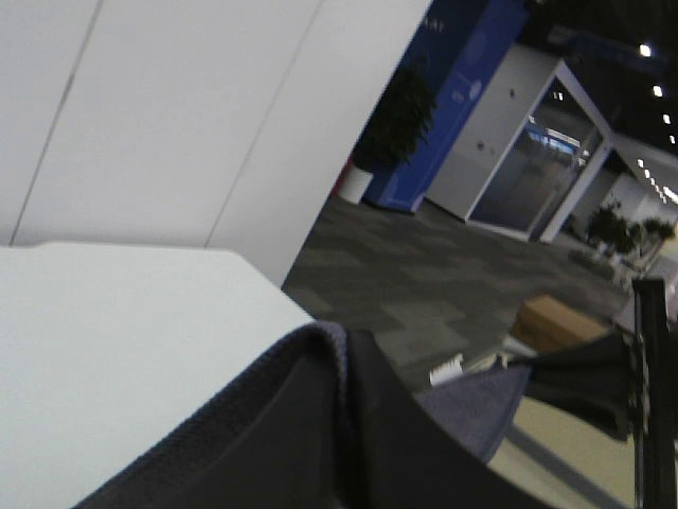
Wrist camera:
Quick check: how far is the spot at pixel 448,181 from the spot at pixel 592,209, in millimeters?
1788 mm.
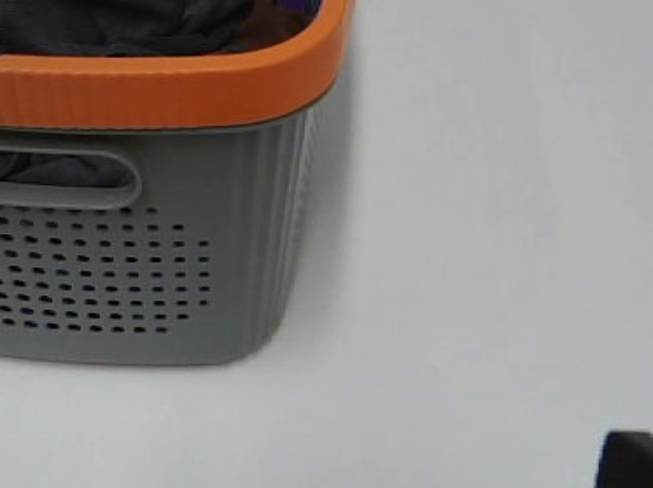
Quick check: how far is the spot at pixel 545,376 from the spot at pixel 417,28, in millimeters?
321 mm.
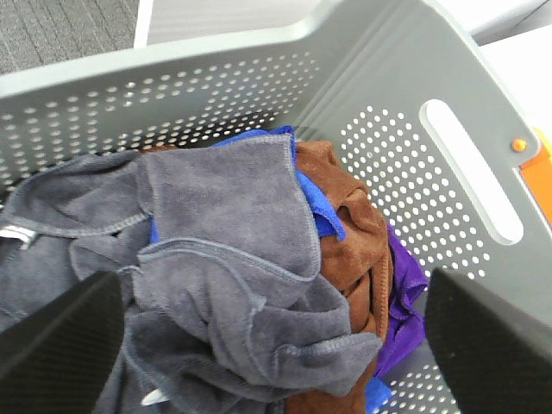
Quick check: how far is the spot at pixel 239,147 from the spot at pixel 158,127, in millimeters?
59 mm.
